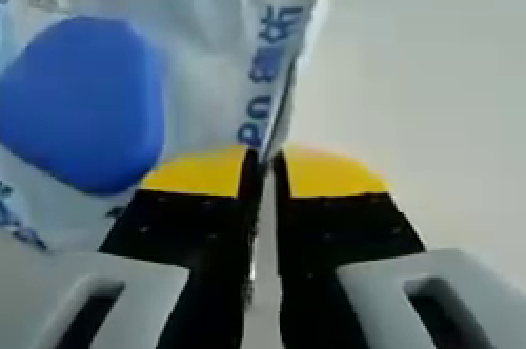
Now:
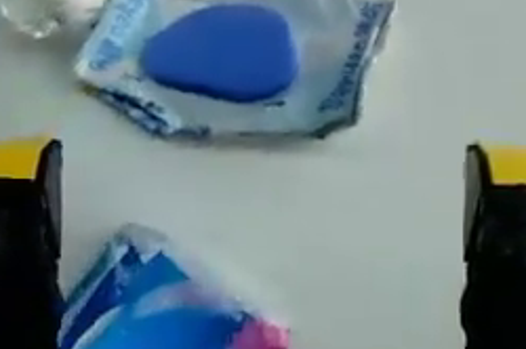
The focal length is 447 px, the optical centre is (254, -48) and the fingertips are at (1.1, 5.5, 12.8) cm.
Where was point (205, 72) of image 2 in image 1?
[47, 137]
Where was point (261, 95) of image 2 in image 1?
[111, 180]
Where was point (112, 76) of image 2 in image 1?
out of view
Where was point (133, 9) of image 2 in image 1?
out of view
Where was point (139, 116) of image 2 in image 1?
out of view
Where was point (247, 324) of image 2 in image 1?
out of view
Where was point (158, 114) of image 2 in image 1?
[4, 200]
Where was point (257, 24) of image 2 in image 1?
[108, 52]
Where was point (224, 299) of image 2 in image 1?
out of view
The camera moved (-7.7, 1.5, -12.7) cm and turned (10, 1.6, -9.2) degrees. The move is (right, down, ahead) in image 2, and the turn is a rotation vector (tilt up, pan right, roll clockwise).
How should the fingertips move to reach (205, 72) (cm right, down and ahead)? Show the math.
Same point in image 1: (47, 137)
Lens distortion: too large to triangulate
Depth by eye ≈ 27.0 cm
Right of the camera ≈ -3.1 cm
Down from the camera ≈ 7.5 cm
Offset = (right, down, depth) − fingertips = (-3.1, 7.5, 27.0) − (1.1, 5.5, 12.8) = (-4.2, 2.0, 14.2) cm
Between the fingers? no
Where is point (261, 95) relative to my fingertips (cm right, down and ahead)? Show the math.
Same point in image 1: (111, 180)
Lens distortion: too large to triangulate
Depth by eye ≈ 24.7 cm
Right of the camera ≈ 0.4 cm
Down from the camera ≈ 8.2 cm
Offset = (right, down, depth) − fingertips = (0.4, 8.2, 24.7) − (1.1, 5.5, 12.8) = (-0.7, 2.7, 11.9) cm
Between the fingers? no
